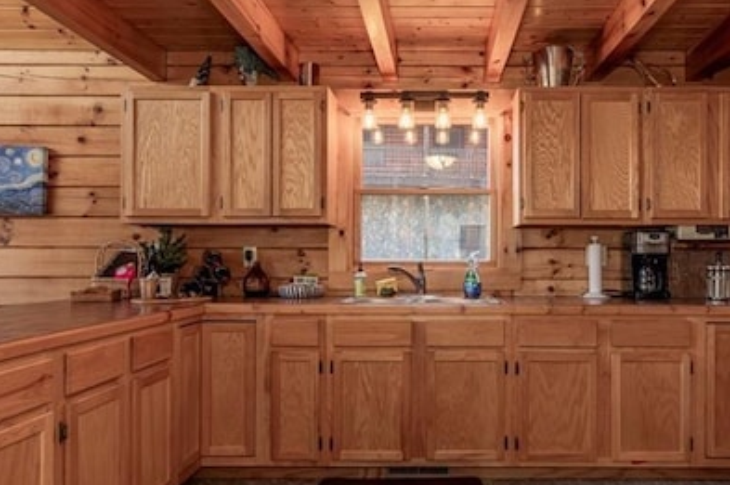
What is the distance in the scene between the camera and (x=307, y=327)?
316cm

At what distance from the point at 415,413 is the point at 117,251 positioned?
2.19 meters

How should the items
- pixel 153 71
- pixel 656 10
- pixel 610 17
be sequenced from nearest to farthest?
pixel 656 10, pixel 610 17, pixel 153 71

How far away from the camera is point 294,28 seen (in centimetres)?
366

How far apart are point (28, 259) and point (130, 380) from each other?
1.96 meters

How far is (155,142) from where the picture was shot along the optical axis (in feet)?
11.7

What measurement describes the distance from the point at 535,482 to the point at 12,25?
4.03 metres

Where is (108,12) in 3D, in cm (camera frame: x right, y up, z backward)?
(-139, 126, -356)

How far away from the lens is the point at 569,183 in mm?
3301

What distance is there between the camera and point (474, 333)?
9.99 feet

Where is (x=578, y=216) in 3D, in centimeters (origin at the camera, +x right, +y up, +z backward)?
(124, 15, -329)

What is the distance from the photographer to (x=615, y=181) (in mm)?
3268

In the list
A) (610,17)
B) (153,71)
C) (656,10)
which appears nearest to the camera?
(656,10)

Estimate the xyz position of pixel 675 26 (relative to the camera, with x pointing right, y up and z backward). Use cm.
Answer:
(184, 127, -339)

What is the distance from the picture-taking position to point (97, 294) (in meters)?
3.29

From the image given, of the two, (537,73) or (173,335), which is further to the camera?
(537,73)

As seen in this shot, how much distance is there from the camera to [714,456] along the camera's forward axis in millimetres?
2825

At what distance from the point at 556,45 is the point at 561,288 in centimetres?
148

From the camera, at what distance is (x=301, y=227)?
384 cm

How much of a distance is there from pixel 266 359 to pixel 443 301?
39.4 inches

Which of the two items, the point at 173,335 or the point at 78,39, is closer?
the point at 173,335

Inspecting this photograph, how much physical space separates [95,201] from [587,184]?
306cm
